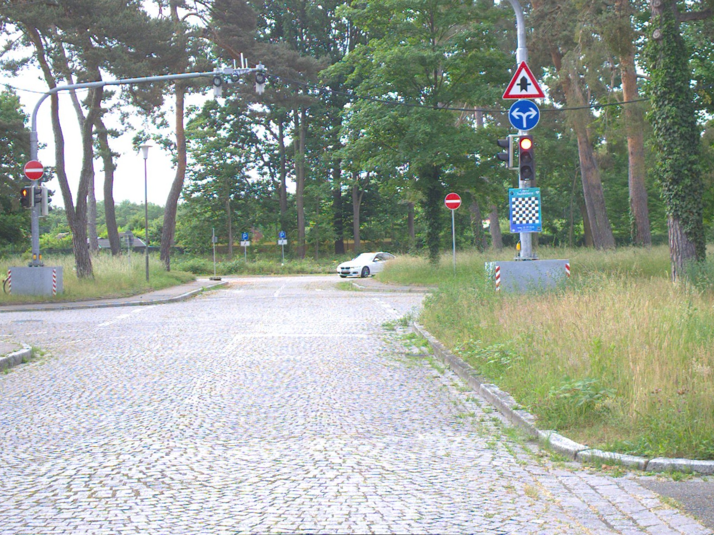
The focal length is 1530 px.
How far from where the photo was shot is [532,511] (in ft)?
28.8

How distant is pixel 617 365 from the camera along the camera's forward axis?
13.0 metres

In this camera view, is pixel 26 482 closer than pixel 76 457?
Yes

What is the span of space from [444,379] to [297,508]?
9714mm

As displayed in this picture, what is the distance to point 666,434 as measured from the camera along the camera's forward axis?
11.1 m

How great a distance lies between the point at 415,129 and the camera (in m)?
58.9

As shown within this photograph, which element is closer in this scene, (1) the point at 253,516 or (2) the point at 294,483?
(1) the point at 253,516

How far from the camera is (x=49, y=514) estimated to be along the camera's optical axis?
28.9ft

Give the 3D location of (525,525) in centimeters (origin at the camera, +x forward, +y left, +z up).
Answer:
(832, -91, -140)

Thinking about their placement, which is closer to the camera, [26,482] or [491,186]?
[26,482]

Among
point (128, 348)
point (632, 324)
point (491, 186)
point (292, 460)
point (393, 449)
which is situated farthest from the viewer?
point (491, 186)

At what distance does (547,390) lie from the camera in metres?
14.2

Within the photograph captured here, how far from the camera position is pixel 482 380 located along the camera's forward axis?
57.9ft

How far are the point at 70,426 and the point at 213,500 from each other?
442 cm

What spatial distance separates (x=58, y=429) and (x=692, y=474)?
562 cm

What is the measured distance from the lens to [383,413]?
14.1m

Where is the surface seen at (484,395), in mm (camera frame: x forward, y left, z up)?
(16410, -1367, -1364)

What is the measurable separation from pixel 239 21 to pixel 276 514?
69.2 metres

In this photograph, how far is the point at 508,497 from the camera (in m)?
9.19

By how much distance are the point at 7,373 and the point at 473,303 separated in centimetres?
862

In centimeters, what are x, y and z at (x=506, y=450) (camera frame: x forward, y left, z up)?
(1161, -114, -138)

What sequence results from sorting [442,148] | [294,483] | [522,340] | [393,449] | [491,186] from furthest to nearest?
[491,186] > [442,148] > [522,340] > [393,449] > [294,483]

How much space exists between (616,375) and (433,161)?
4375 centimetres
